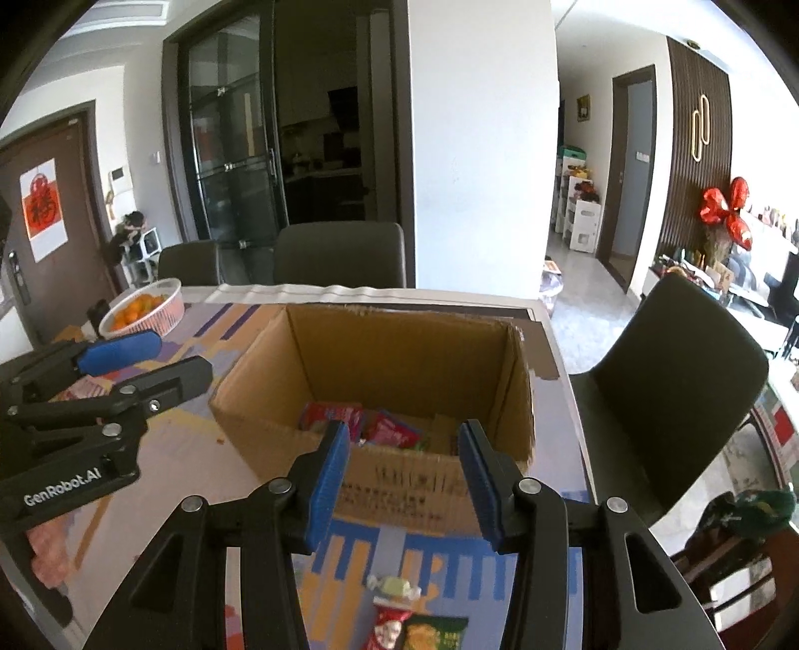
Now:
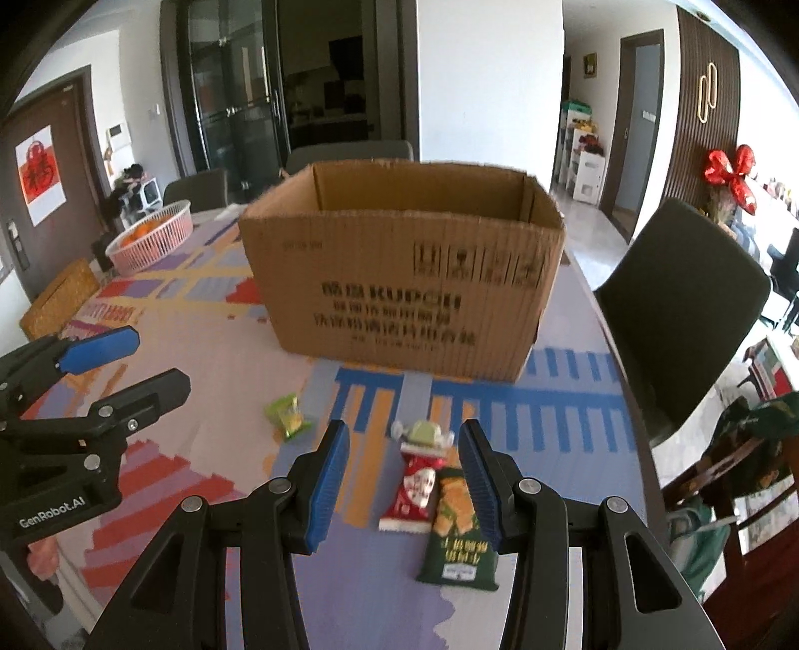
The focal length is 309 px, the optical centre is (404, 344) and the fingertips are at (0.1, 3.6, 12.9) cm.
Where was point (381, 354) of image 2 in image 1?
[359, 510]
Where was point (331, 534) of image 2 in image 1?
out of view
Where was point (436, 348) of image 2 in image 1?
[407, 517]
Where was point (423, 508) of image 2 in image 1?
[390, 649]
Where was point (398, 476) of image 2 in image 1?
[371, 623]
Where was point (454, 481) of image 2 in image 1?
[418, 627]
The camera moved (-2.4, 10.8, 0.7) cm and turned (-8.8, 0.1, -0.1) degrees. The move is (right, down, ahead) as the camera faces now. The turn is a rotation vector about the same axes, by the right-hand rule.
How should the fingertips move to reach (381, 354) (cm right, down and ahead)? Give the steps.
In image 1: (359, 510)
Lens distortion: too large to triangulate
Estimated depth ≈ 27.0 cm
Right of the camera = (x - centre x) · depth / focal length = (381 - 404) · 27.0 / 309 = -2.0 cm
Down from the camera = (y - centre y) · depth / focal length = (354 - 344) · 27.0 / 309 = 0.9 cm
Offset = (right, down, depth) - fingertips = (-2.0, 0.9, 27.0) - (0.1, 3.6, 12.9) = (-2.1, -2.7, 14.1) cm
Is that point where the fingertips would close? no
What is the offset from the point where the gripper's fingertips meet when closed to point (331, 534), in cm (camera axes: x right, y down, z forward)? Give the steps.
In image 1: out of view, so can't triangulate
Estimated depth ≈ 18.1 cm
Right of the camera ≈ -5.1 cm
Down from the camera ≈ 13.2 cm
Offset = (right, down, depth) - fingertips = (-5.1, 13.2, 18.1) - (0.1, 3.6, 12.9) = (-5.2, 9.6, 5.2) cm
Is that point where the fingertips would close? no
